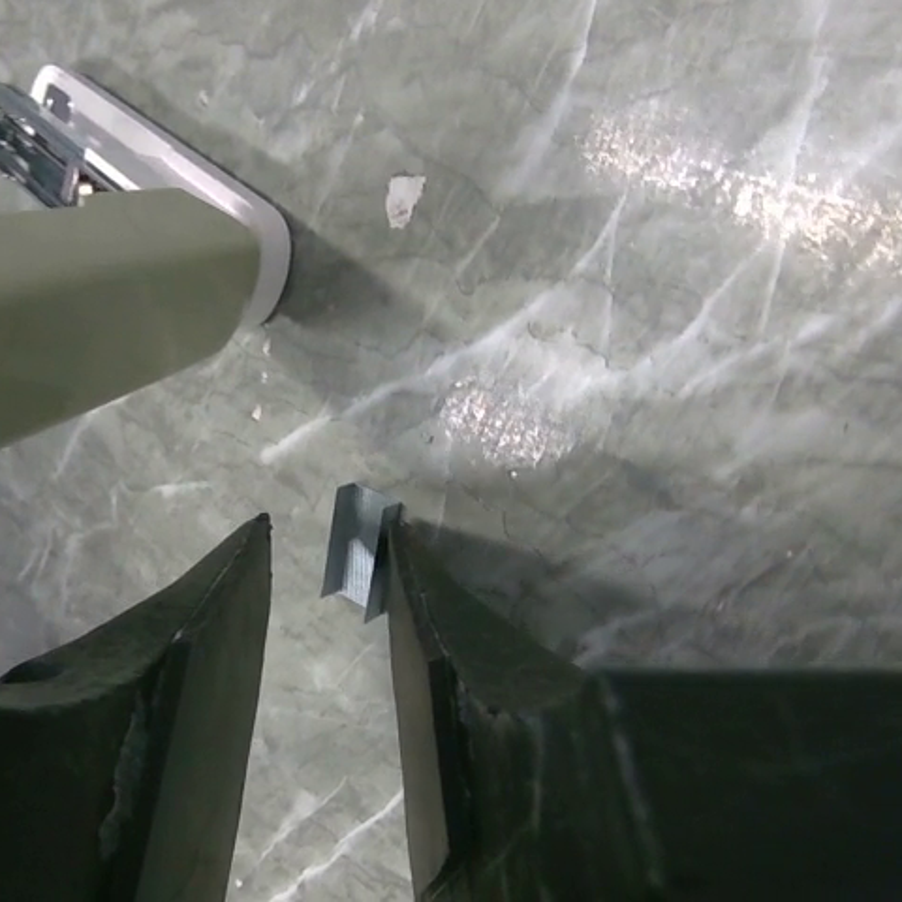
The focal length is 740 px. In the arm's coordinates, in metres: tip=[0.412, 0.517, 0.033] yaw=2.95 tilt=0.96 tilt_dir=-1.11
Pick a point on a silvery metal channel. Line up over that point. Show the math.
Silvery metal channel: at (354, 547)
Spot straight below the gripper: (366, 526)
Gap right in the image: about -0.004 m
Gap up in the image: about -0.006 m
Image right, in the arm's axes = (cos(yaw), sin(yaw)) = (cos(2.95), sin(2.95)) = (-0.982, 0.190)
Image up, in the arm's axes = (-sin(yaw), cos(yaw)) = (-0.190, -0.982)
Move = gap right * image right + gap up * image up = -0.004 * (-0.982, 0.190) + (-0.006) * (-0.190, -0.982) = (0.005, 0.005) m
New position = tip + move = (0.412, 0.517) + (0.005, 0.005) = (0.417, 0.522) m
Distance to move = sqrt(0.005^2 + 0.005^2) = 0.007 m
Already lined up (within 0.02 m)? 0.007 < 0.02, so yes
